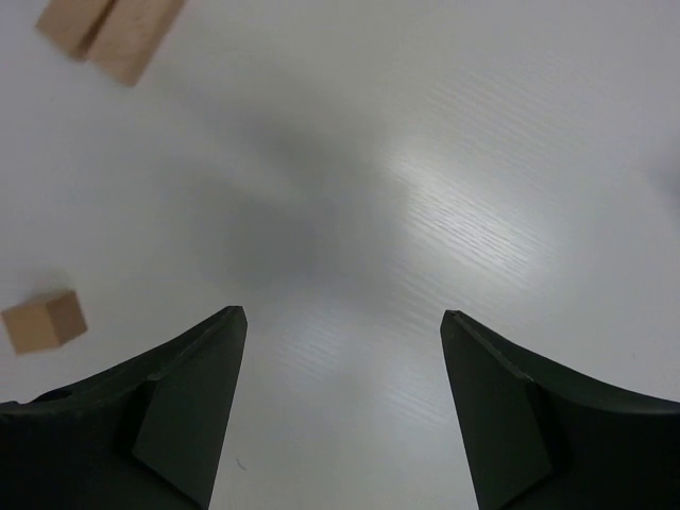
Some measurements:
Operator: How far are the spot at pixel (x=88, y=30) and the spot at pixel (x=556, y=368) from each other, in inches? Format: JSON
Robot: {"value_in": 11.3}
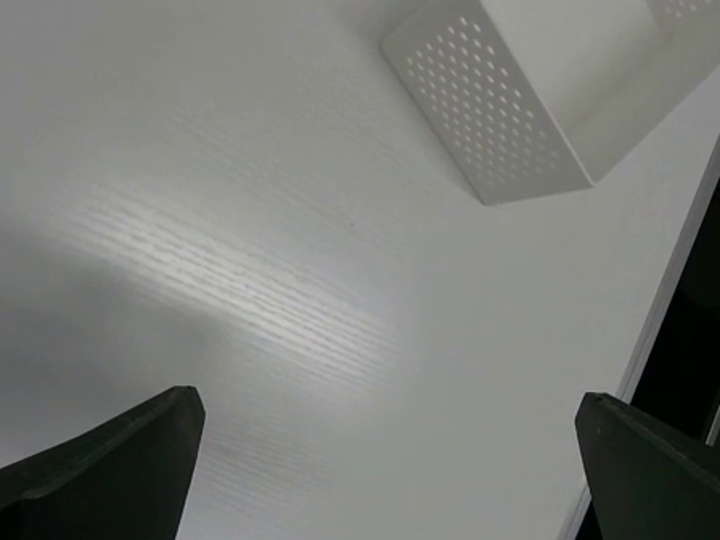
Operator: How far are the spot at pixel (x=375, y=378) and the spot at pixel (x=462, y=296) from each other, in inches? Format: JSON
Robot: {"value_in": 3.0}
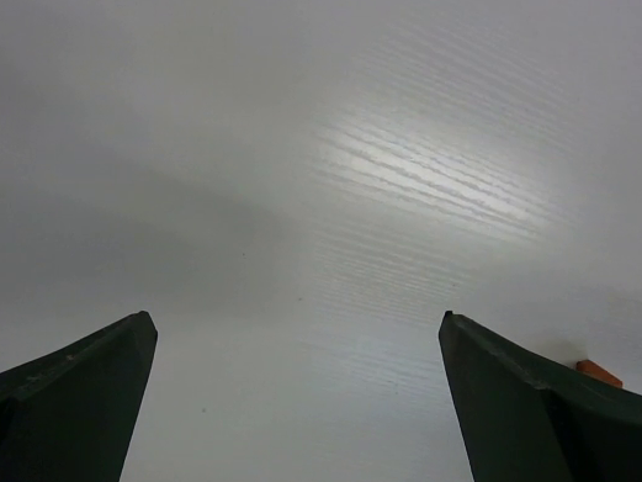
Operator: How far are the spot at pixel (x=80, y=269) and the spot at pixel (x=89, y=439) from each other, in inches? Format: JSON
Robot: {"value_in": 6.2}
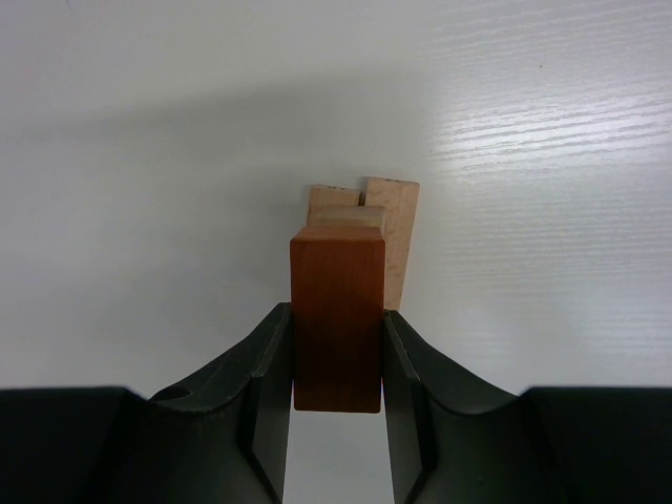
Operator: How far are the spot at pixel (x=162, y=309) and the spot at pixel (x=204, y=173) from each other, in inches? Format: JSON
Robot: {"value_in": 3.4}
